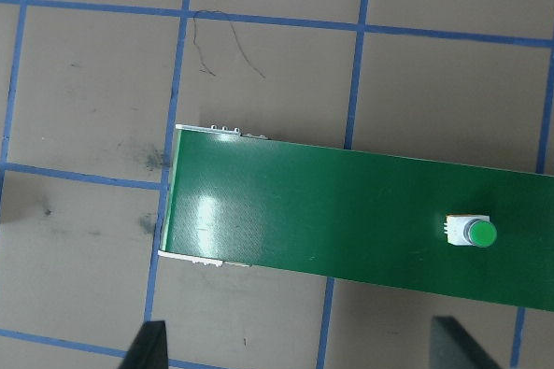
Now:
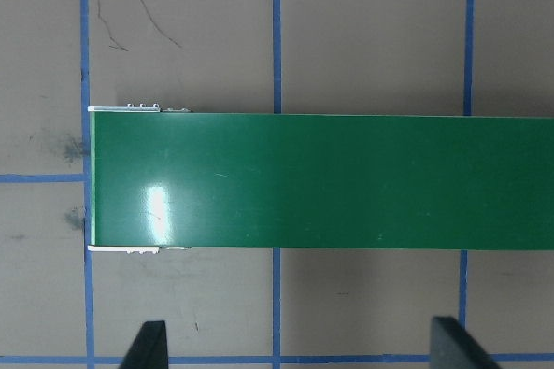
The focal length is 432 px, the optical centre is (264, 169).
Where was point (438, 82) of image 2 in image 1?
[512, 136]
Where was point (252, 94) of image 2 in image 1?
[325, 128]
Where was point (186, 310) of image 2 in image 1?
[237, 325]
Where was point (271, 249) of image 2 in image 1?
[325, 278]
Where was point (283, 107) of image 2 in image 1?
[353, 144]
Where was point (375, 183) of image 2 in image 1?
[438, 229]
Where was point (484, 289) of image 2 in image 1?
[539, 351]
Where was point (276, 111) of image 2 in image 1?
[346, 147]
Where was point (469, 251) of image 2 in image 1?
[527, 310]
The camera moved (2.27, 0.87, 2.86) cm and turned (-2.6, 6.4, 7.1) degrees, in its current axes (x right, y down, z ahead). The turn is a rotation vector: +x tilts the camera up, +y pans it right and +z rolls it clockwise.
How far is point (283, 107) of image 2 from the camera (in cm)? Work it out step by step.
Same point in image 1: (353, 144)
Lens distortion: small
Corrected for the turn = (353, 144) rotated by (2.6, -6.4, -7.1) degrees = (299, 117)
Disparity in x = 299 − 283 = 16 px
Pixels from centre = 299 − 264 = 35 px
Depth = (focal length × move right − pixels from centre × move ahead) ÷ disparity = (432 × 2.27 − 35 × 2.86) ÷ 16 = (980.64 − 100.1) ÷ 16 = 880.54 ÷ 16 = 55.0 cm
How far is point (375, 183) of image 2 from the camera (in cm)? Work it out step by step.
Same point in image 1: (438, 229)
Lens distortion: small
Corrected for the turn = (438, 229) rotated by (2.6, -6.4, -7.1) degrees = (388, 189)
Disparity in x = 388 − 375 = 13 px
Pixels from centre = 388 − 264 = 124 px
Depth = (focal length × move right − pixels from centre × move ahead) ÷ disparity = (432 × 2.27 − 124 × 2.86) ÷ 13 = (980.64 − 354.64) ÷ 13 = 626 ÷ 13 = 48.2 cm
